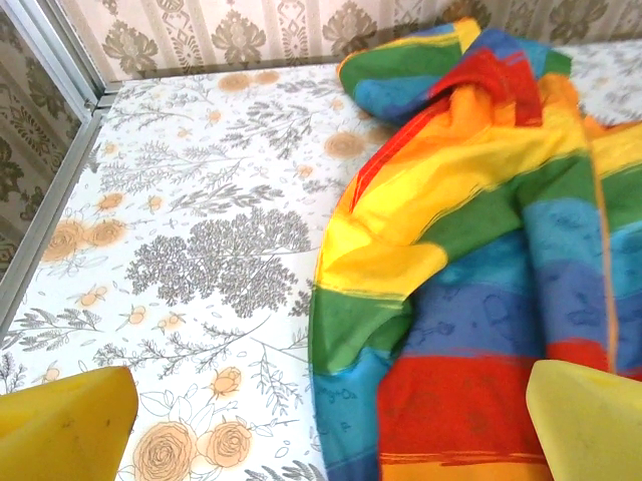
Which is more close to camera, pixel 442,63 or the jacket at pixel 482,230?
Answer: jacket at pixel 482,230
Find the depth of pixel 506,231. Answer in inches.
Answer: 11.2
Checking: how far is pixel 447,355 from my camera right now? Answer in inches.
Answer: 9.4
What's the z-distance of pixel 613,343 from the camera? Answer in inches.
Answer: 9.3
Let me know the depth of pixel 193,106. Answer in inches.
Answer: 18.0
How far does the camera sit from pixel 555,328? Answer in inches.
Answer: 9.1
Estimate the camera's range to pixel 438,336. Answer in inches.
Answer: 9.6
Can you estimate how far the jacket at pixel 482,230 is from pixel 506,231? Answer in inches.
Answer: 0.8
